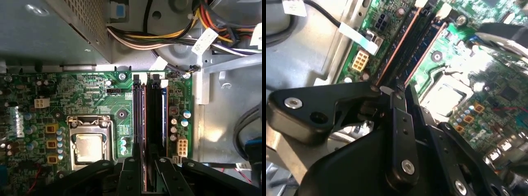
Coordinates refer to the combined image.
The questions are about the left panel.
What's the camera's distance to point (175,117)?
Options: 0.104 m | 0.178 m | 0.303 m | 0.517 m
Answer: 0.178 m
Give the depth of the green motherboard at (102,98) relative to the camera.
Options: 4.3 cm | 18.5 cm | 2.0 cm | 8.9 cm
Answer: 18.5 cm
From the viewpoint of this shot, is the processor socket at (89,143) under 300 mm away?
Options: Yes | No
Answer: Yes
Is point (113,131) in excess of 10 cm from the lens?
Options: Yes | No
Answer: Yes
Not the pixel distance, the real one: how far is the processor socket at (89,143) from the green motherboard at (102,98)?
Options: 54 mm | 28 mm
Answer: 54 mm
